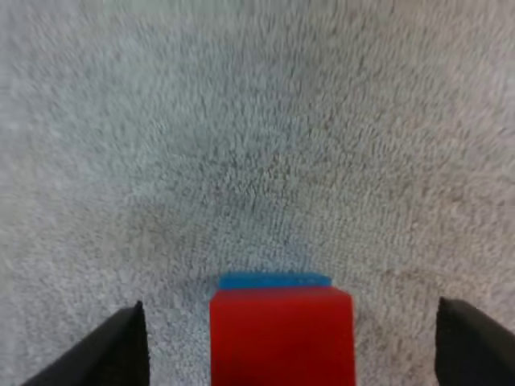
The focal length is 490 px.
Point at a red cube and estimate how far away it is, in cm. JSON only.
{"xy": [282, 338], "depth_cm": 13.5}
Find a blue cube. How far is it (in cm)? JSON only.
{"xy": [273, 280], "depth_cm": 17.7}
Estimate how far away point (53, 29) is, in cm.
21.2
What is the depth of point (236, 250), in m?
0.212
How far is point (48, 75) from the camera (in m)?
0.212
